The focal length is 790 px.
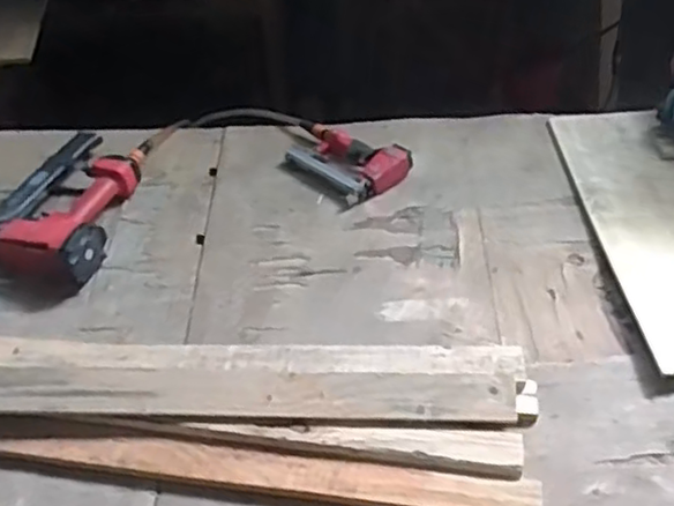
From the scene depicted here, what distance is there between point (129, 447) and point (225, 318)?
242mm

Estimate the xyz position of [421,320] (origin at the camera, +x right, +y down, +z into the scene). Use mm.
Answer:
(121, 95, 1121)

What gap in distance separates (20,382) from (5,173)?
0.568 metres

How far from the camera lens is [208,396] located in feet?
3.238

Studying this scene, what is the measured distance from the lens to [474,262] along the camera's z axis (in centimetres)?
119.7

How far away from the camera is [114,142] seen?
143.3 centimetres

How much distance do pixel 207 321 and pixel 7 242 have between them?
32.2 cm

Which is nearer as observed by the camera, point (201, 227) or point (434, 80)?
point (201, 227)

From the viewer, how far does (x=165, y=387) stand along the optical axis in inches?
39.08

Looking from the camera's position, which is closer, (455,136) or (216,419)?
(216,419)

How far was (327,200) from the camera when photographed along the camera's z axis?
131.5 centimetres

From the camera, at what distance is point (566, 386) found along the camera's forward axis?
1.021m

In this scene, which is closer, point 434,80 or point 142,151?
point 142,151

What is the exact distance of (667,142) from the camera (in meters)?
1.349

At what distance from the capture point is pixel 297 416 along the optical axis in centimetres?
97.6

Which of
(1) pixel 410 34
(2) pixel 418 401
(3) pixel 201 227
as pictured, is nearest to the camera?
(2) pixel 418 401

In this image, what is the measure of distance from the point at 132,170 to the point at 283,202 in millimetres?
258

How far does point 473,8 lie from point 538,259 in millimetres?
1146

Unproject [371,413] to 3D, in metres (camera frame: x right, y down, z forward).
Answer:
(0.042, 0.194, 0.969)

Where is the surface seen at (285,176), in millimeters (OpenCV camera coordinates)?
(-88, -133, 1370)

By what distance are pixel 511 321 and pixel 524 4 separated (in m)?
1.386

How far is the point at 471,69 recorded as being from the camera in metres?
2.165

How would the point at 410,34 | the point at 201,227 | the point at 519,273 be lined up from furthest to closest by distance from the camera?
the point at 410,34 > the point at 201,227 > the point at 519,273
